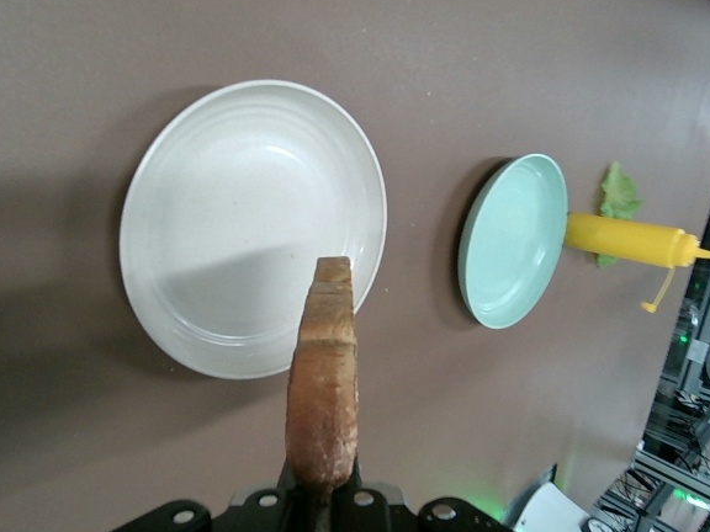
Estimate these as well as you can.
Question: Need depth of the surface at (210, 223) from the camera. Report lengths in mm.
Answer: 315

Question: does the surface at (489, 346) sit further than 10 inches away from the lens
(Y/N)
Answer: Y.

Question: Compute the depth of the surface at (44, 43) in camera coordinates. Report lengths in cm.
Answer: 23.9

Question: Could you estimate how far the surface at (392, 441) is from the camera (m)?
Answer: 0.525

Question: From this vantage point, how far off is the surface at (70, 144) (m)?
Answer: 0.256

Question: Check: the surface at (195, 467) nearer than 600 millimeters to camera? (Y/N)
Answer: Y.

